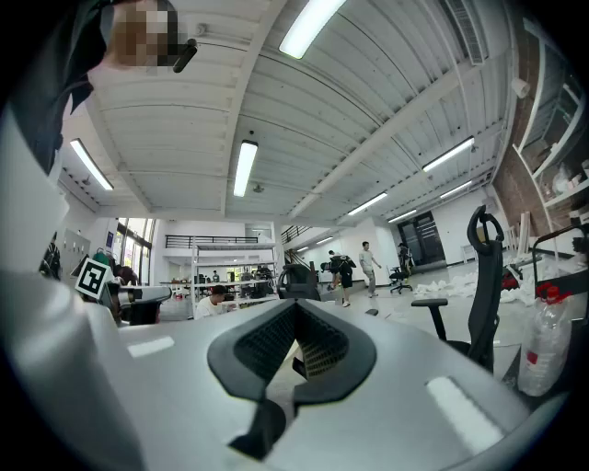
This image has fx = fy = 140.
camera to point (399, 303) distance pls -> I'd estimate 2.49 metres.
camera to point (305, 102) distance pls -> I'd estimate 1.28 metres.
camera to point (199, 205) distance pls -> I'd estimate 2.94 metres.
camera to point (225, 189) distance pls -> I'd estimate 2.34 metres.
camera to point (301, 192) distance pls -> I'd estimate 3.19 metres.
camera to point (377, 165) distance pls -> I'd estimate 2.44 metres.
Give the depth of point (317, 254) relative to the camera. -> Close to 5.98 metres.
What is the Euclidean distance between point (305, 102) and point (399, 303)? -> I get 4.01 metres.
